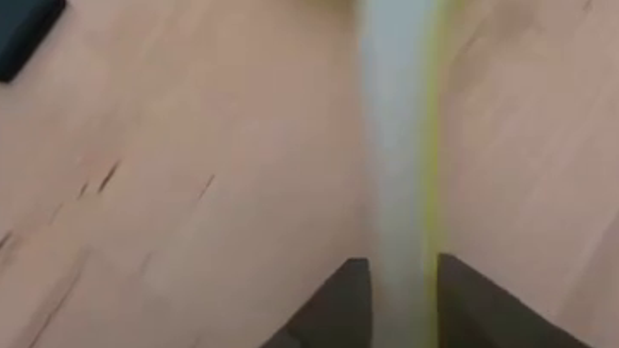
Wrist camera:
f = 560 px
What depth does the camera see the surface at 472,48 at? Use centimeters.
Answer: The camera is 12.3 centimeters from the surface at 472,48.
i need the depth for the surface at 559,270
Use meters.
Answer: 0.110 meters or so.
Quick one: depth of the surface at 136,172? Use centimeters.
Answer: Its depth is about 12.6 centimeters.
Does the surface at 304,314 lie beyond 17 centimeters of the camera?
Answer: No
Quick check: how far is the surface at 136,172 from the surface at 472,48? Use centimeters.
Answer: Best guess: 8.0 centimeters.
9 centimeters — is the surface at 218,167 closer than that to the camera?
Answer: No
